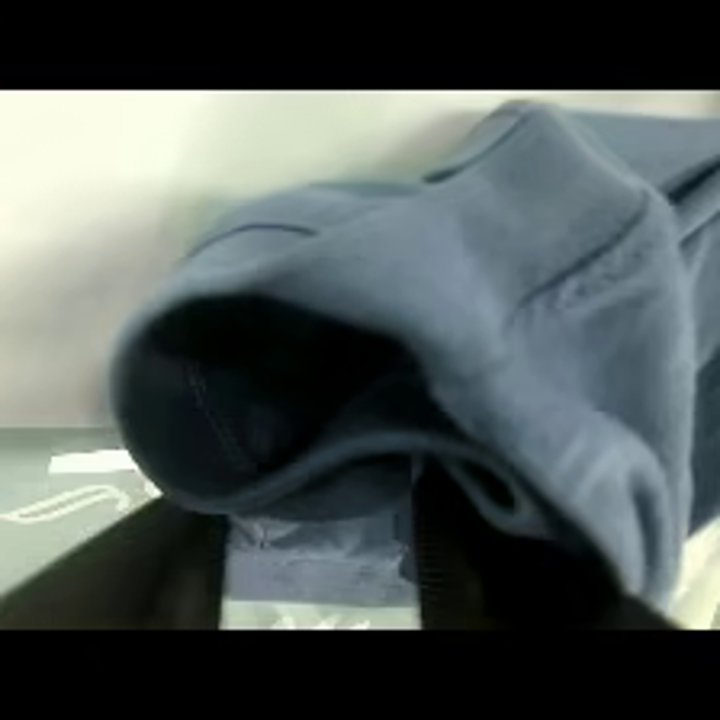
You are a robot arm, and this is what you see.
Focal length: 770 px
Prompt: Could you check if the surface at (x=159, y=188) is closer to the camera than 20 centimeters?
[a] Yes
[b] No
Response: [a]

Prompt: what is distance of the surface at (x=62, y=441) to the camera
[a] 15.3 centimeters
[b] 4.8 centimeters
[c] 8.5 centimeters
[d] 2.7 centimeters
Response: [a]

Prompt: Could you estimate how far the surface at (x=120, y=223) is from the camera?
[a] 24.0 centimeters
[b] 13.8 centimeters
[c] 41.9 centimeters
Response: [b]

